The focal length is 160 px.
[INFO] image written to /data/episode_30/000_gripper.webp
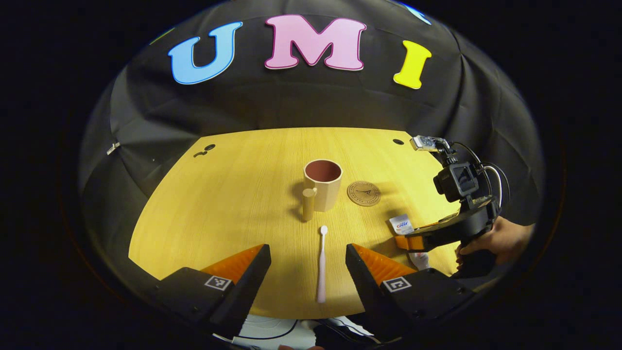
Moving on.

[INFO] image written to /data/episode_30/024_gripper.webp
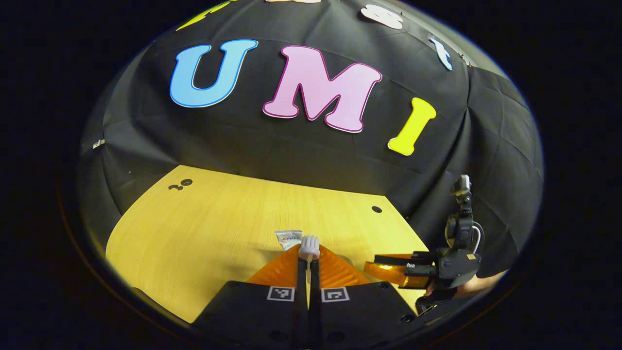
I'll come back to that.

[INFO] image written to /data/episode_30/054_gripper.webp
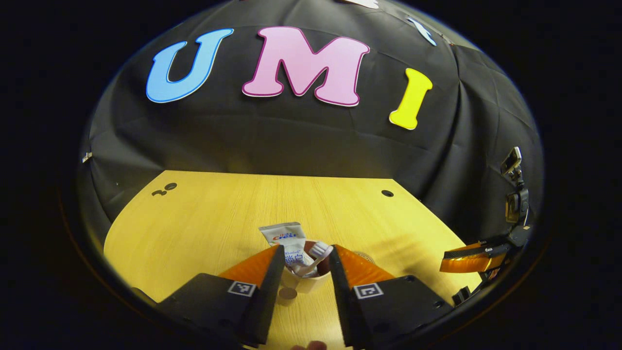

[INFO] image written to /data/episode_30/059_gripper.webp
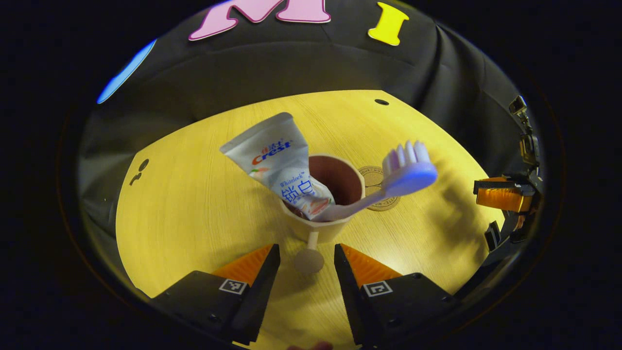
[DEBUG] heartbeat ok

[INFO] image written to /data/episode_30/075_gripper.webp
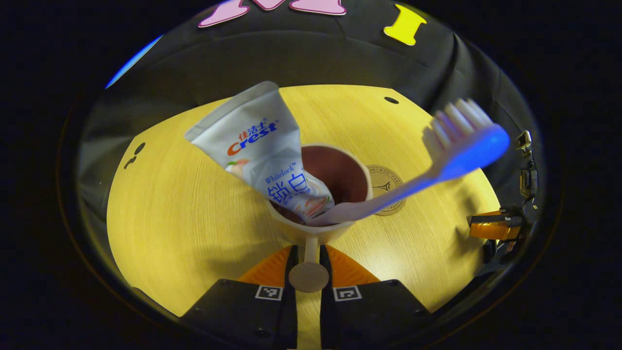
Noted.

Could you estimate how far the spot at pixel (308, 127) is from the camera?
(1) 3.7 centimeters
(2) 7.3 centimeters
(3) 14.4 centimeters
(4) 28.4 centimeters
4
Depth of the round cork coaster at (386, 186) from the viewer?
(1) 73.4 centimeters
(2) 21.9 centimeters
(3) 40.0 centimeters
2
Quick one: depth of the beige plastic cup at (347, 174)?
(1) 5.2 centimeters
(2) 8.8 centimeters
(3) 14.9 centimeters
3
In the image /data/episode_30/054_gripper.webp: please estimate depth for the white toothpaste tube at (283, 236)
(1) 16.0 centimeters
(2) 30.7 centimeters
1
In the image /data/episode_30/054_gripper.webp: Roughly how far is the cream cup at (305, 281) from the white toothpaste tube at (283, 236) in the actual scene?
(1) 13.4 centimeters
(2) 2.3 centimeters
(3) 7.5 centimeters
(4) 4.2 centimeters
3
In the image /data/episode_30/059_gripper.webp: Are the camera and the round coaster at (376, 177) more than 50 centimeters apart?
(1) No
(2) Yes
1
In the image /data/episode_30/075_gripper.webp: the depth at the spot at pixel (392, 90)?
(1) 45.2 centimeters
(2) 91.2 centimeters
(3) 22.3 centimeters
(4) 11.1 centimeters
1
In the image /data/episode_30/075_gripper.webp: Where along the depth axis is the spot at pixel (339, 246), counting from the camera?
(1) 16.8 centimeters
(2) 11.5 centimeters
1
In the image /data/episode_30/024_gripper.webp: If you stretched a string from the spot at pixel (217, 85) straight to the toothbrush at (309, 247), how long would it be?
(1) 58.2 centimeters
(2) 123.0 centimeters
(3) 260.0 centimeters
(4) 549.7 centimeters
1
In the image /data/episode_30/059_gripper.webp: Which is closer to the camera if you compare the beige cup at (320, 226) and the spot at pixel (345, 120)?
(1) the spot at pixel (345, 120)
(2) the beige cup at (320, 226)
2
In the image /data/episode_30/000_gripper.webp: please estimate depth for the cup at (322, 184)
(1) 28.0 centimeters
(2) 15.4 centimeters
1
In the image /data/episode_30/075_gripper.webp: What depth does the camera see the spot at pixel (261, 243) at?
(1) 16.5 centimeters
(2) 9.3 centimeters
1
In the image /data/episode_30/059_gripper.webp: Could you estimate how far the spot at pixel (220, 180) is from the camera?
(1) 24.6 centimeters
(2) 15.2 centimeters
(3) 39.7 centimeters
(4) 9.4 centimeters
1
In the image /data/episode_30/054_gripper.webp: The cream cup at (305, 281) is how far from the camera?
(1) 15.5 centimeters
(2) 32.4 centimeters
1
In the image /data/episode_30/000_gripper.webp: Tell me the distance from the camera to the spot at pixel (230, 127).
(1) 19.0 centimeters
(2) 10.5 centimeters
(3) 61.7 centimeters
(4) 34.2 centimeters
3
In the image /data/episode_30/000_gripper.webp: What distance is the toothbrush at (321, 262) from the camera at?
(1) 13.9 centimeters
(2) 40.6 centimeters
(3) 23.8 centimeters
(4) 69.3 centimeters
3
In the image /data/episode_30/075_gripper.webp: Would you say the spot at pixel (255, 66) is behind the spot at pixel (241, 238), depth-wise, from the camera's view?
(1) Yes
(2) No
1
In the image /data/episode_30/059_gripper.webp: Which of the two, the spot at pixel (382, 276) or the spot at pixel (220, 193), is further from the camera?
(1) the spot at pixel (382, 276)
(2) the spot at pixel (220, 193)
2
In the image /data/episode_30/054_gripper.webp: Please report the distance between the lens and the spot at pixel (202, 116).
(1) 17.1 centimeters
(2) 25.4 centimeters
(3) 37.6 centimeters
3
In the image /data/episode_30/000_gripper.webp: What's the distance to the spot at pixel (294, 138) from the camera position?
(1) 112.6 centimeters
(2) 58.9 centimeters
2
